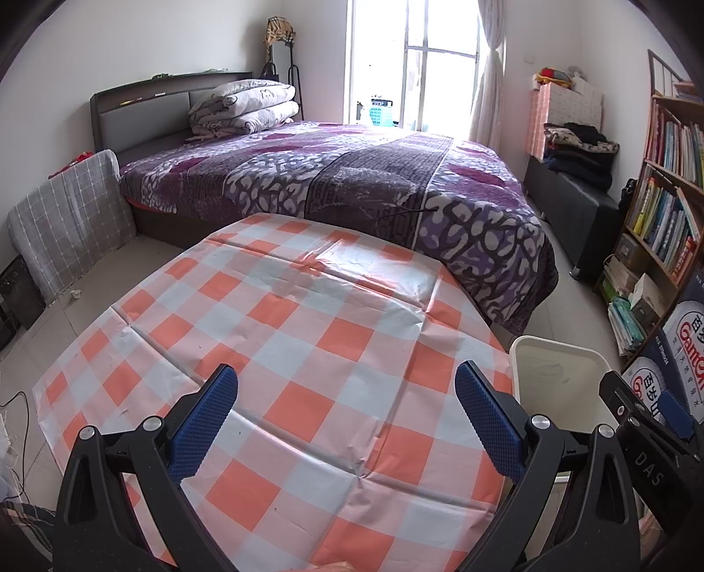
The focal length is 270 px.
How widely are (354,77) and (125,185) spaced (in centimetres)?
228.6

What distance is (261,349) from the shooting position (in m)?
0.322

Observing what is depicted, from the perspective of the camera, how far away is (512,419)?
0.221 ft

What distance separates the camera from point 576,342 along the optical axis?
25.89 inches

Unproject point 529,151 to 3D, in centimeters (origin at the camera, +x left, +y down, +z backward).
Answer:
(-153.6, -117.6, -166.6)

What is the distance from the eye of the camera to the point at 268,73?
1.802m

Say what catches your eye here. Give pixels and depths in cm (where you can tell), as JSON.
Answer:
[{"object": "grey checked cushion", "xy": [66, 220]}, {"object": "purple cover", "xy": [352, 185], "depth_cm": 56.8}]

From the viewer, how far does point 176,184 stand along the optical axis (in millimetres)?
769

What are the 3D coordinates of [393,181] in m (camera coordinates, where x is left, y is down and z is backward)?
(-0.104, -0.244, -0.564)

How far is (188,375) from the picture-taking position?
282 millimetres

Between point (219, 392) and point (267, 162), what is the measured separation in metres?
0.774

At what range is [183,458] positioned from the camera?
0.197 feet

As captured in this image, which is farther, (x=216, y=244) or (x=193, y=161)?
(x=193, y=161)

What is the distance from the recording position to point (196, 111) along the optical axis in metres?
1.346

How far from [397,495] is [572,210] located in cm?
145.1

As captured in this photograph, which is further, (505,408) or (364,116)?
(364,116)

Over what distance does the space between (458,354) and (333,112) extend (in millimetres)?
2709

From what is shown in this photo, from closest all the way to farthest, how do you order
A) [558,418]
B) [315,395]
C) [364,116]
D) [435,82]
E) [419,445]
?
[419,445], [315,395], [558,418], [435,82], [364,116]
